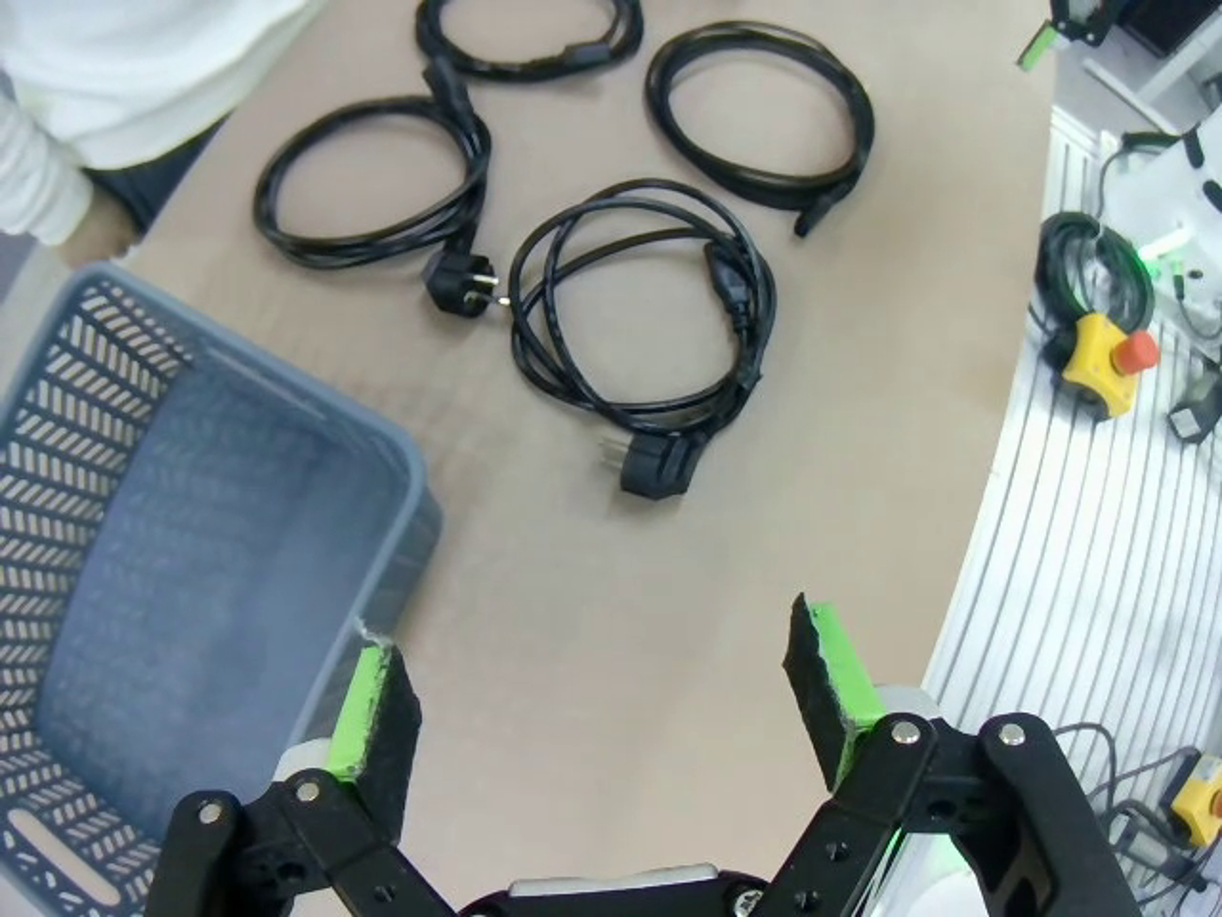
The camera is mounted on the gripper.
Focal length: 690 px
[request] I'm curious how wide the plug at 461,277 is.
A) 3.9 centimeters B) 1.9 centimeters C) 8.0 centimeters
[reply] A
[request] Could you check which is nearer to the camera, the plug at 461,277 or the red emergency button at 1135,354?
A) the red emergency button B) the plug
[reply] B
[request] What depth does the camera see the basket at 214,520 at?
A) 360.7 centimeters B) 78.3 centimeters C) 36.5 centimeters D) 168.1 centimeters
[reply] C
